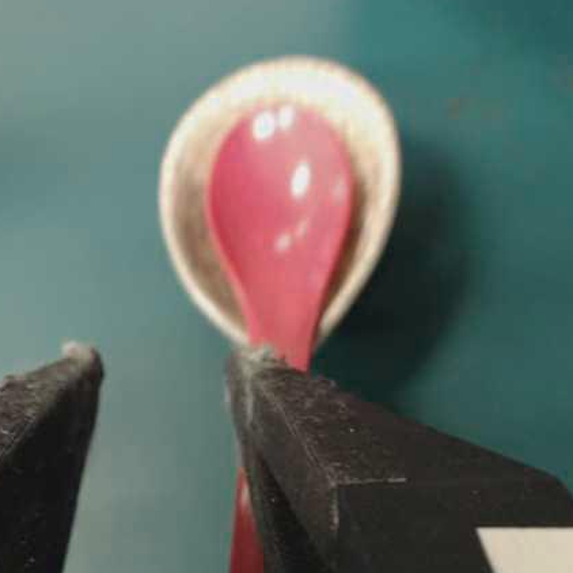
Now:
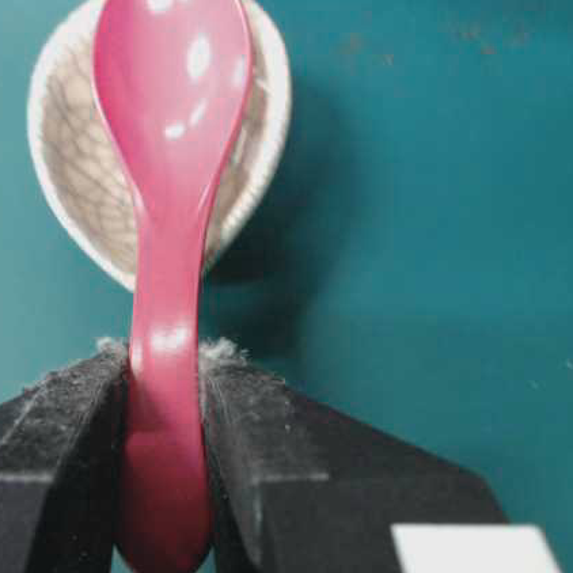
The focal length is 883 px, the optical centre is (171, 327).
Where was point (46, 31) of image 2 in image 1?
[170, 107]
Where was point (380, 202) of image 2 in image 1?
[491, 266]
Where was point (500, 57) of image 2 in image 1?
out of view
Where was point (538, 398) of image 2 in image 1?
out of view
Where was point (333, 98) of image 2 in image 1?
[443, 162]
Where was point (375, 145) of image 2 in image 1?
[485, 208]
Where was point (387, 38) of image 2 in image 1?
[495, 99]
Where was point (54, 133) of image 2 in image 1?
[181, 215]
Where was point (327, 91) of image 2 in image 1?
[437, 155]
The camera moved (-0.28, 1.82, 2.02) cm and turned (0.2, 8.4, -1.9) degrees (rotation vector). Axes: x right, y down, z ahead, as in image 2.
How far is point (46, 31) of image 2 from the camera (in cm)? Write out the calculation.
Same point in image 1: (170, 107)
Lens distortion: small
Corrected for the turn = (170, 107) rotated by (-0.2, -8.4, 1.9) degrees = (47, 106)
Disparity in y = 106 − 31 = 75 px
Pixels from centre = 106 − 327 = -221 px
Depth = (focal length × move down − pixels from centre × move ahead) ÷ disparity = (883 × 1.82 − (-221) × 2.02) ÷ 75 = (1607.06 − (-446.42)) ÷ 75 = 2053.48 ÷ 75 = 27.4 cm
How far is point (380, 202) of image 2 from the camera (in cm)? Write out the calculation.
Same point in image 1: (491, 266)
Lens distortion: small
Corrected for the turn = (491, 266) rotated by (-0.2, -8.4, 1.9) degrees = (353, 280)
Disparity in y = 280 − 202 = 78 px
Pixels from centre = 280 − 327 = -47 px
Depth = (focal length × move down − pixels from centre × move ahead) ÷ disparity = (883 × 1.82 − (-47) × 2.02) ÷ 78 = (1607.06 − (-94.94)) ÷ 78 = 1702 ÷ 78 = 21.8 cm
